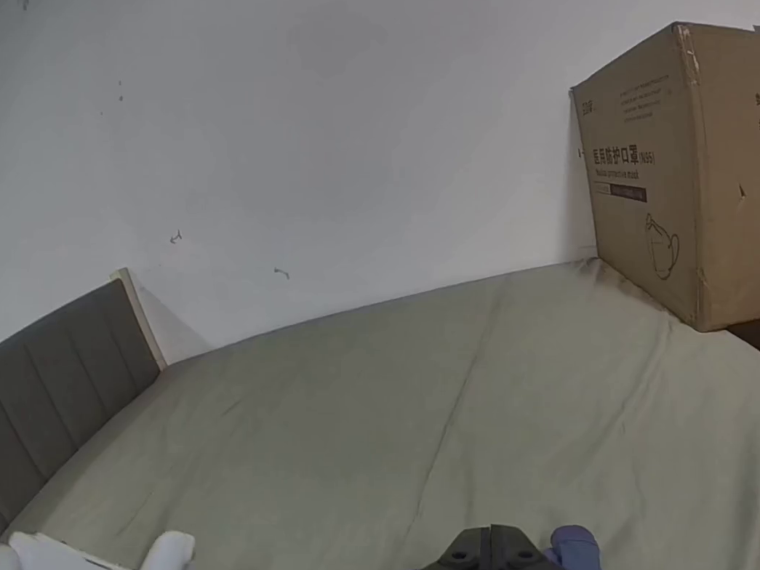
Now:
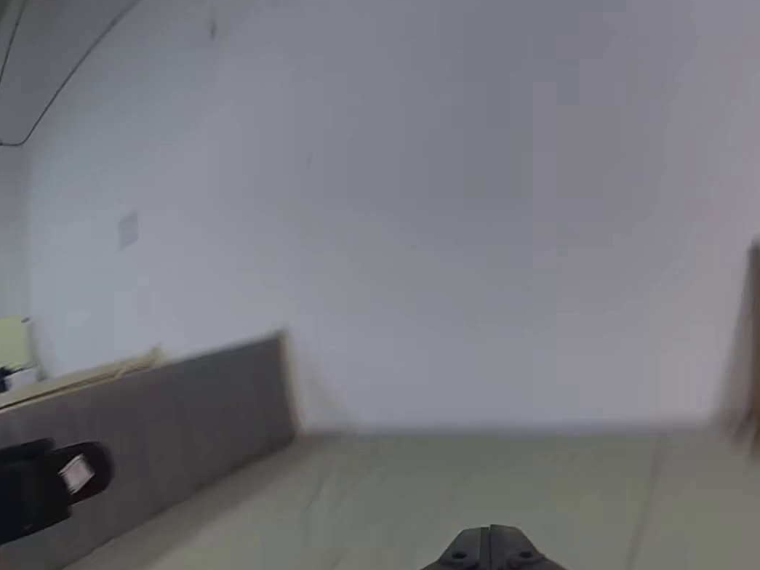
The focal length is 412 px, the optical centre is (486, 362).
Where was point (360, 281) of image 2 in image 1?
[184, 201]
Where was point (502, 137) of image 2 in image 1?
[303, 24]
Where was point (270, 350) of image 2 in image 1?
[114, 295]
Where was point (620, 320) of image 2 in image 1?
[442, 179]
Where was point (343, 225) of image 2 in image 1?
[161, 150]
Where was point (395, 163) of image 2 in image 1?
[201, 75]
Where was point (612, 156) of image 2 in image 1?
[415, 22]
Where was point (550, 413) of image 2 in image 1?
[390, 286]
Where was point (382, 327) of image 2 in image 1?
[213, 240]
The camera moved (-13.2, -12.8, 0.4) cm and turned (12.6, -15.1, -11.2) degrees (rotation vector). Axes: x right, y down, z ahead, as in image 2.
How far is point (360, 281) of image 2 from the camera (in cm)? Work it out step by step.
Match in image 1: (184, 201)
Lens distortion: too large to triangulate
Depth by eye ≈ 128.0 cm
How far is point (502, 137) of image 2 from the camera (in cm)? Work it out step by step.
Match in image 1: (303, 24)
Lens distortion: too large to triangulate
Depth by eye ≈ 108.3 cm
